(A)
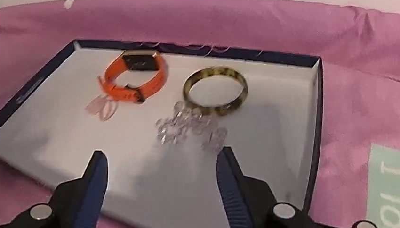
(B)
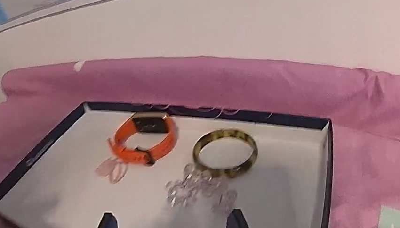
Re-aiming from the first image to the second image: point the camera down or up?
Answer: Up
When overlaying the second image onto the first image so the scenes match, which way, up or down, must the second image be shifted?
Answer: Up
